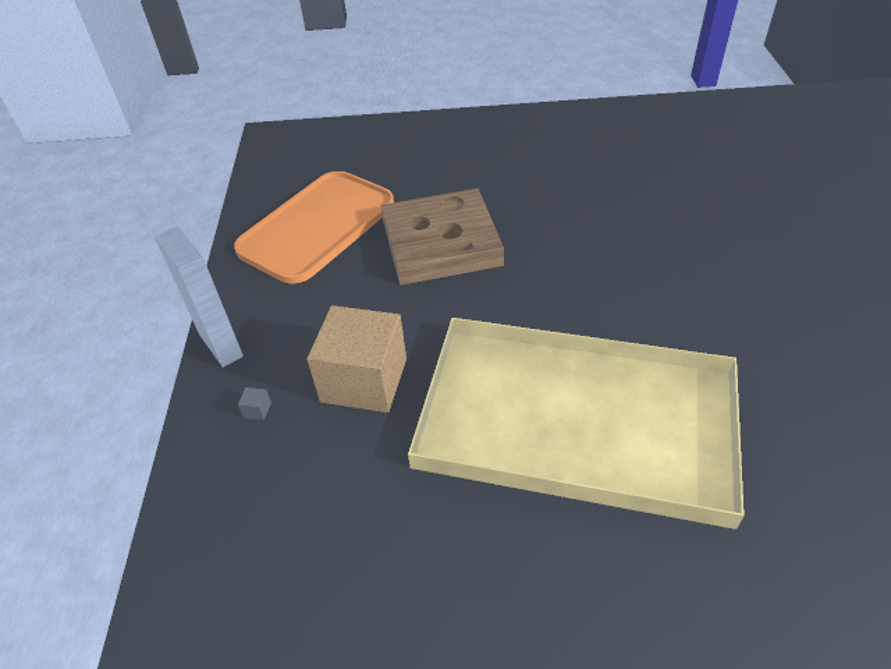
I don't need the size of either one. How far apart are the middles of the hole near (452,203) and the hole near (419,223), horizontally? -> 5.4cm
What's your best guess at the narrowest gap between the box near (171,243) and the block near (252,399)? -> 6.0cm
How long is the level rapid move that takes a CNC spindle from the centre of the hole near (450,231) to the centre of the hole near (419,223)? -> 4.1cm
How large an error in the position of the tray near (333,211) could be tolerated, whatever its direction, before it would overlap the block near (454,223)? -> 0.8cm
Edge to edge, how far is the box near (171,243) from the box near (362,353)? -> 10.4cm
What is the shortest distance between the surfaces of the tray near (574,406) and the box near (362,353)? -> 3.8cm
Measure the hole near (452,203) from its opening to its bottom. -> 0.6cm
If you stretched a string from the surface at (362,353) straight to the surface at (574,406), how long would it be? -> 21.5cm
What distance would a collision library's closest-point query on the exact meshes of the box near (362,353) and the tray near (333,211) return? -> 12.6cm
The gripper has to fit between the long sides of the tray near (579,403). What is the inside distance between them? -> 17.2cm
